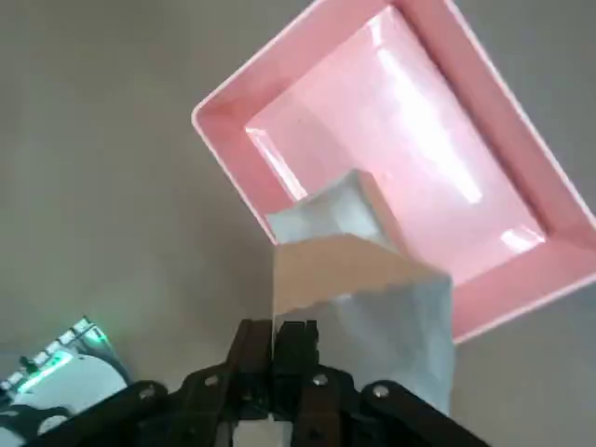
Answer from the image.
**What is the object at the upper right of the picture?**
A pink tray

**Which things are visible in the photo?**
A pink tray, a brown and white paper-like object, a black gripper, and a partly visible device with a green light

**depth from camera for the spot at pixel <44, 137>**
20.7 inches.

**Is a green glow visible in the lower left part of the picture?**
Yes, a green glow is visible there.

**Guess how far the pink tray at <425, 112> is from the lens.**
15.3 inches.

